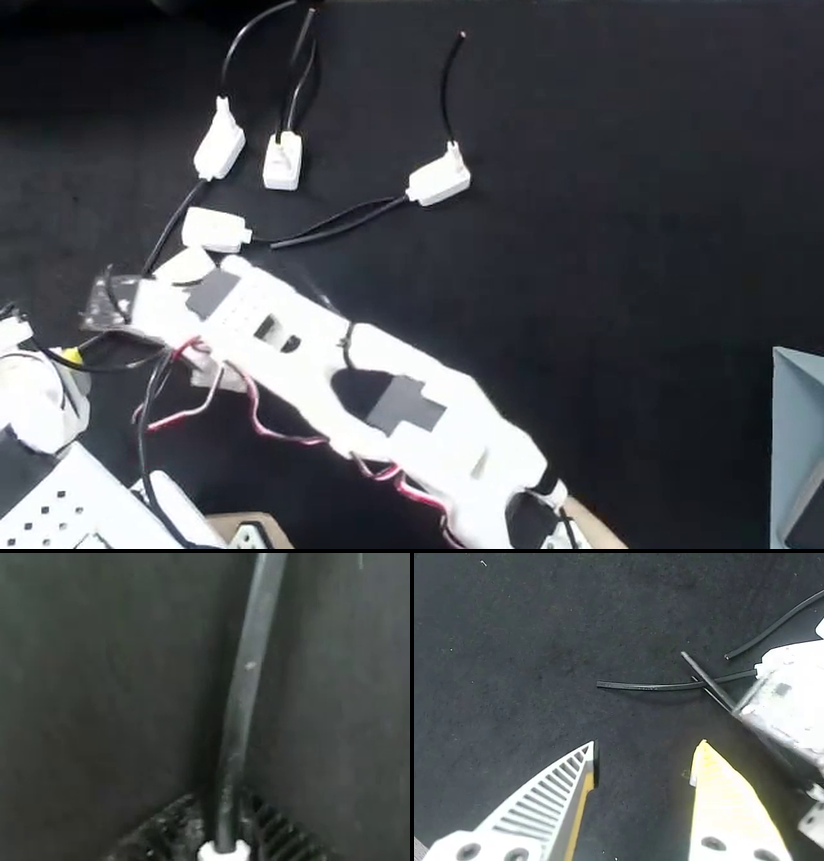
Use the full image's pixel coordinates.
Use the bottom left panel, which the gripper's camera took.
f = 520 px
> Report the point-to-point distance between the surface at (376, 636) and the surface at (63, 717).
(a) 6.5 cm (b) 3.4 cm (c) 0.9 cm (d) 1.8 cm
a
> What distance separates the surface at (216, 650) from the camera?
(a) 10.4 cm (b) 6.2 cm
a
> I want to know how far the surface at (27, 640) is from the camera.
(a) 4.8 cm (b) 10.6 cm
b
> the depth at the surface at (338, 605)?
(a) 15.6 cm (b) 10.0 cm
b
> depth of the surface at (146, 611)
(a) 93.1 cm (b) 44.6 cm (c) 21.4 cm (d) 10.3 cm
d
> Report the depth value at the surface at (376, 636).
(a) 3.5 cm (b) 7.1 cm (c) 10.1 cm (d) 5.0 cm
c
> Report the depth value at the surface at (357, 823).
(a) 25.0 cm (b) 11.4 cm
b
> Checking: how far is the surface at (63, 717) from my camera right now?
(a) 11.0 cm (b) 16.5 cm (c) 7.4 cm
a
